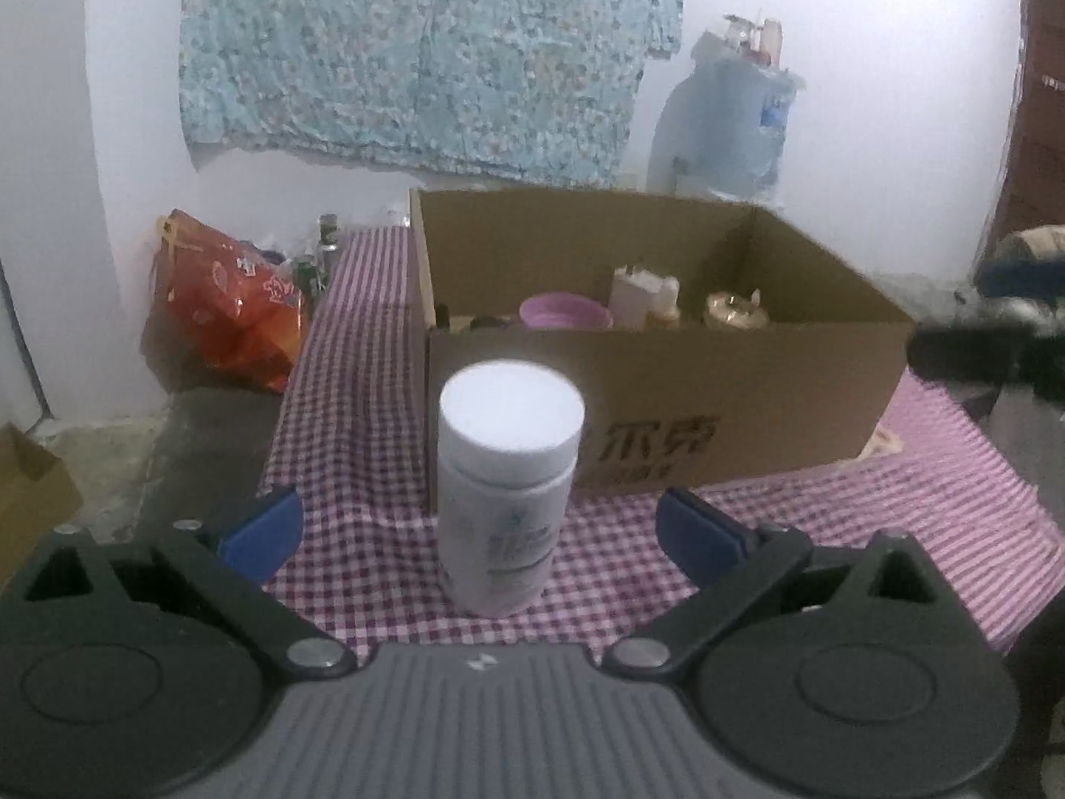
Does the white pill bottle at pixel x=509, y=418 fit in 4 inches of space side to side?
Yep.
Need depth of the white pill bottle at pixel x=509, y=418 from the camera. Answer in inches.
8.1 inches.
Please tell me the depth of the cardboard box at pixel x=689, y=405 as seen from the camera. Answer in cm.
28.3 centimetres.
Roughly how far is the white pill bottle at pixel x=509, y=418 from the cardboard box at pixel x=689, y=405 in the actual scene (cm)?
12.7 centimetres.
